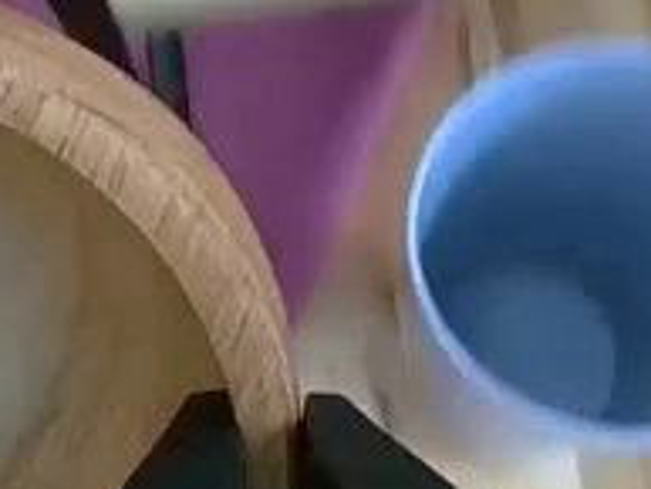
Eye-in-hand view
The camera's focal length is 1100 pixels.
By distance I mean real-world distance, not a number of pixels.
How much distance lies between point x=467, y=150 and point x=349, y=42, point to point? The distance is about 5.5 in.
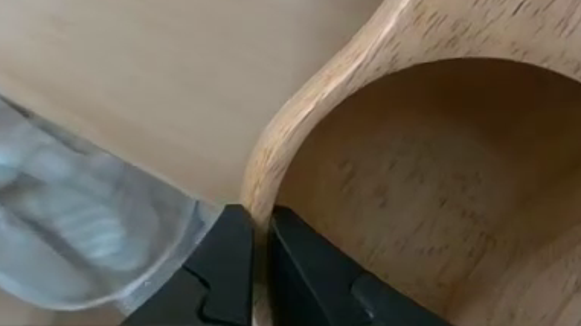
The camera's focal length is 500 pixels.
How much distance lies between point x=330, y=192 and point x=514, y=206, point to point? The distance is about 1.8 in.
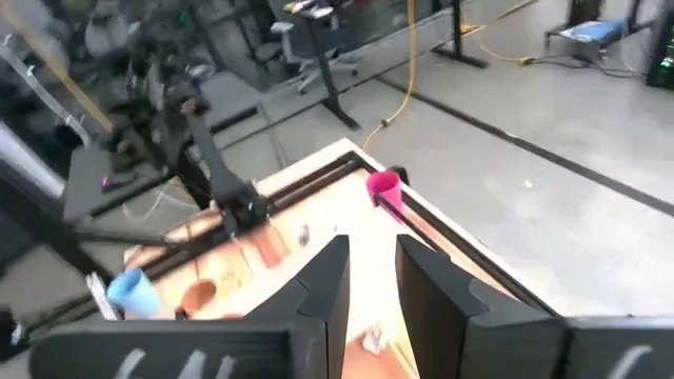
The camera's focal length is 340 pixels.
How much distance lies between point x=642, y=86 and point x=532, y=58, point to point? The distance is about 37.3 in.
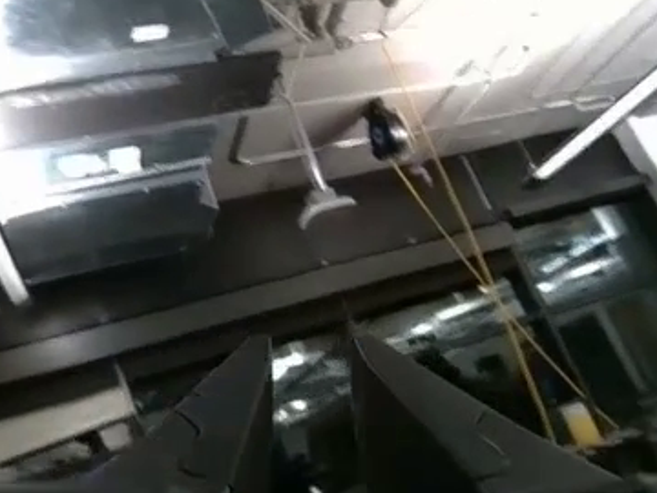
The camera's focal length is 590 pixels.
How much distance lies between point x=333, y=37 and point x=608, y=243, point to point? The distance is about 134.5 in.
